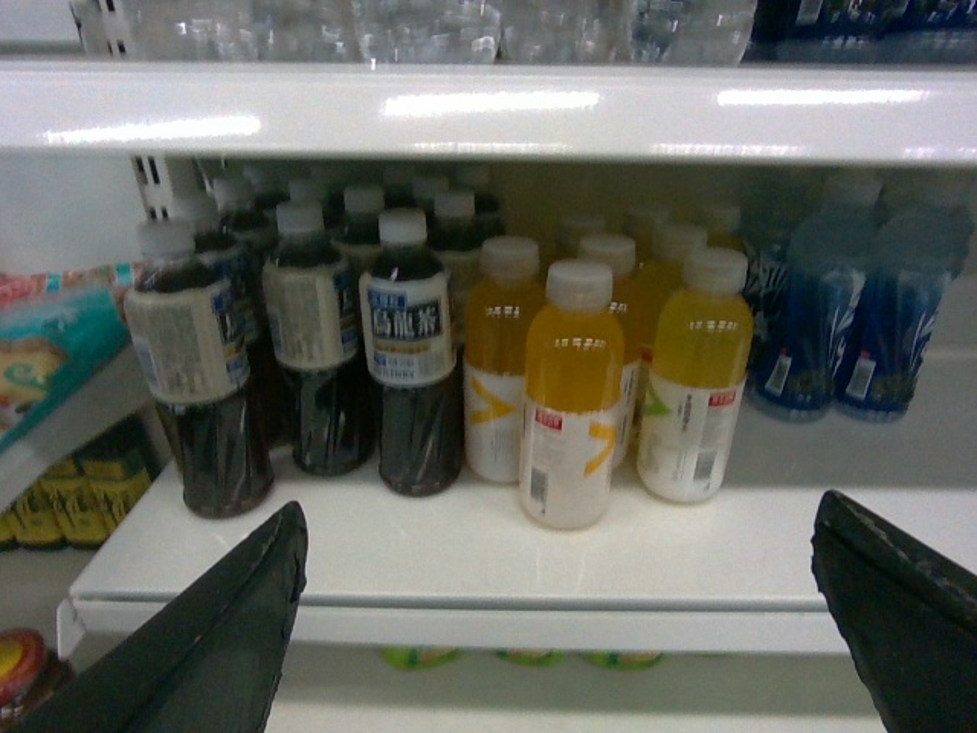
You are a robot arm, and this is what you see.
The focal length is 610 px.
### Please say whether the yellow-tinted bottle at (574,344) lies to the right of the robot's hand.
Yes.

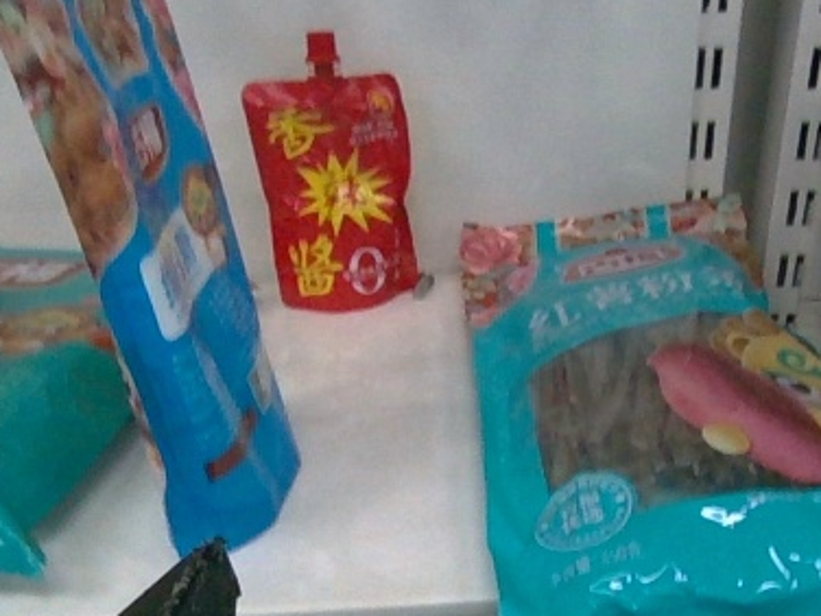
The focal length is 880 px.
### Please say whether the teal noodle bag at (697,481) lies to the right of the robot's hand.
Yes.

